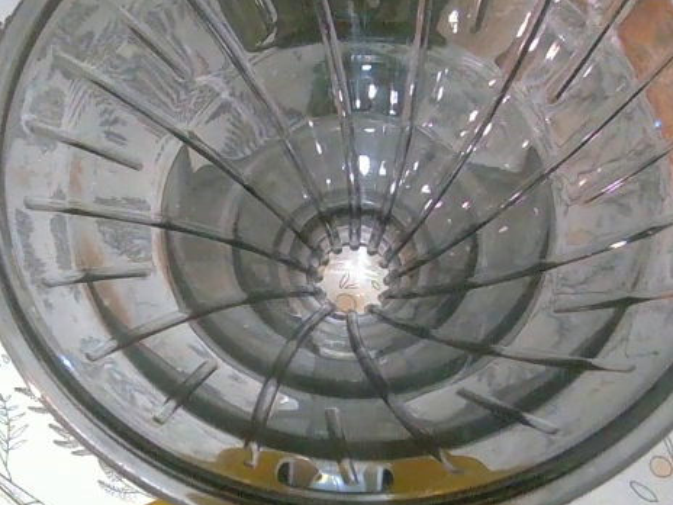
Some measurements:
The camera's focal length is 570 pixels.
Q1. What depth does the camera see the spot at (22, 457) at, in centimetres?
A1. 22.9

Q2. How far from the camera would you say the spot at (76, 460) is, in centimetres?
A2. 22.9

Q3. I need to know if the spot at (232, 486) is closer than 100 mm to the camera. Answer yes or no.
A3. yes

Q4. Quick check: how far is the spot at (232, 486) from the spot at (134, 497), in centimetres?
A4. 18.7

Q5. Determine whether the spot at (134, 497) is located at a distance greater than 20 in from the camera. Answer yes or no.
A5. no

